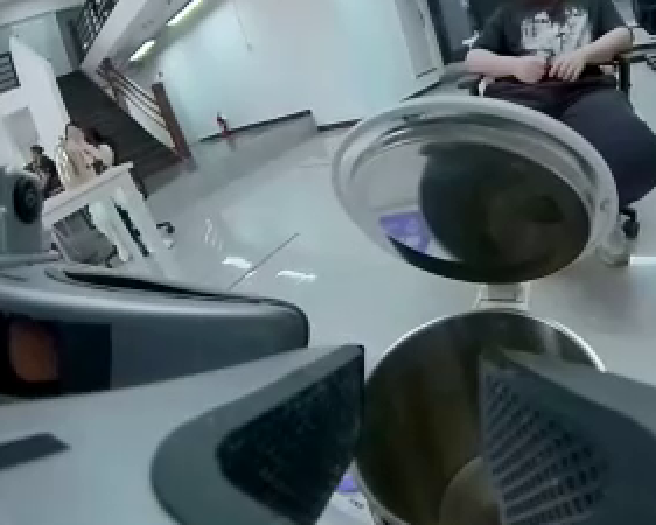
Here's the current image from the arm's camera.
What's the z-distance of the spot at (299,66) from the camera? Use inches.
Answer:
approx. 177.6 in
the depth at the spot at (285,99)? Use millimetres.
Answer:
approx. 5027 mm
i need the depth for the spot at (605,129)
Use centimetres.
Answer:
approx. 67.6 cm
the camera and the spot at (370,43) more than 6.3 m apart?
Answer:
no
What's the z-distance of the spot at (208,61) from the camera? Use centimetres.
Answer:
approx. 555.8 cm
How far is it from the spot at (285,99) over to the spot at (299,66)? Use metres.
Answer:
approx. 0.624 m
